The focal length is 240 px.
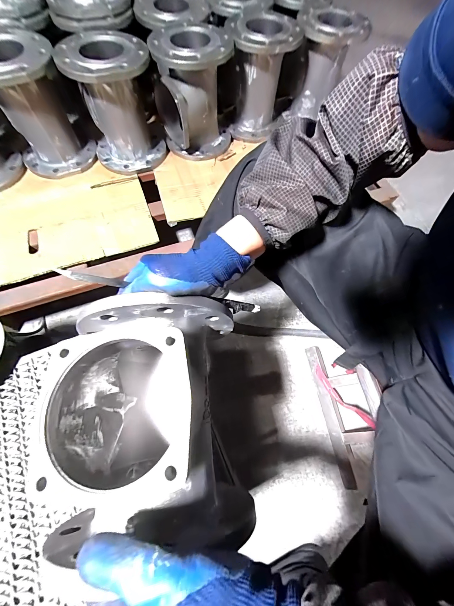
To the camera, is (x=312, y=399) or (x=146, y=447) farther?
(x=312, y=399)

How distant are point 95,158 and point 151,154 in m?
0.175

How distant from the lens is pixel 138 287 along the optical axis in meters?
0.268

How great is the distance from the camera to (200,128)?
746mm

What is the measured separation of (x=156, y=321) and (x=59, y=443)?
152 millimetres

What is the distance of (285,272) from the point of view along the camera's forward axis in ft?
1.278

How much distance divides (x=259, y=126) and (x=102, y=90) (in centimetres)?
50.0

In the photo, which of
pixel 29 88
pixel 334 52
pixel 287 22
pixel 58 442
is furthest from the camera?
pixel 334 52

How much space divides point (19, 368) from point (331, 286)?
0.556m

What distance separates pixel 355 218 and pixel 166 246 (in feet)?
1.556

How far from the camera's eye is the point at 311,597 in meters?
0.156

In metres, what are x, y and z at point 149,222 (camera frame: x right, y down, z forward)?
(-0.218, -0.224, 0.672)

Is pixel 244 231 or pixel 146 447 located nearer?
pixel 244 231

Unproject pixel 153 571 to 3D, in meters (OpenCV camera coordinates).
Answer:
(-0.049, 0.178, 0.159)

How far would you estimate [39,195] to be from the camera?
2.292ft

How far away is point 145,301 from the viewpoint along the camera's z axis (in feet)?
0.869

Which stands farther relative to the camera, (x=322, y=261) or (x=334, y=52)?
(x=334, y=52)

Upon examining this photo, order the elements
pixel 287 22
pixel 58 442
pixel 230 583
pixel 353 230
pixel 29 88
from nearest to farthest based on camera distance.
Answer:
pixel 230 583 → pixel 58 442 → pixel 353 230 → pixel 29 88 → pixel 287 22

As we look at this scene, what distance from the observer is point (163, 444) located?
0.365 meters

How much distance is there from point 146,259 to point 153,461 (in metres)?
0.285

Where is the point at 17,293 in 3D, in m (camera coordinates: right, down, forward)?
(-0.500, -0.023, 0.572)

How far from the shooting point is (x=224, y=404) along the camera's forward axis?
595 mm

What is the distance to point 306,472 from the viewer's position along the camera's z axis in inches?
21.98
